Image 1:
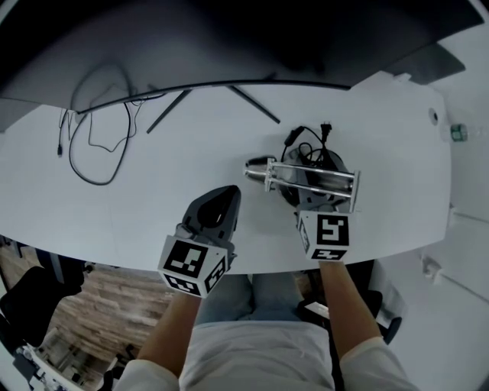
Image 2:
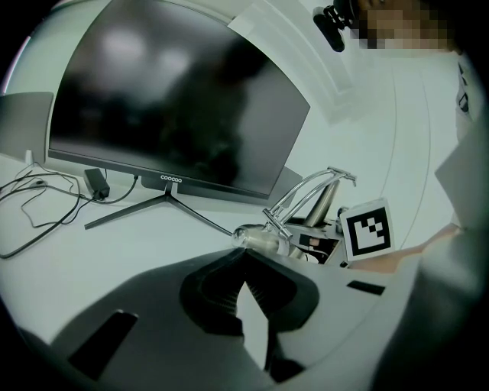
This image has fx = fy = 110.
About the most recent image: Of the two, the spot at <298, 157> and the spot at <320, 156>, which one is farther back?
spot at <320, 156>
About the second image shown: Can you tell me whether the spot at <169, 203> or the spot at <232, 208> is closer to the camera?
spot at <169, 203>
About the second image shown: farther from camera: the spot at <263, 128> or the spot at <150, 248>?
spot at <263, 128>
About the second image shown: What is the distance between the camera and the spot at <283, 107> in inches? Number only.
10.2
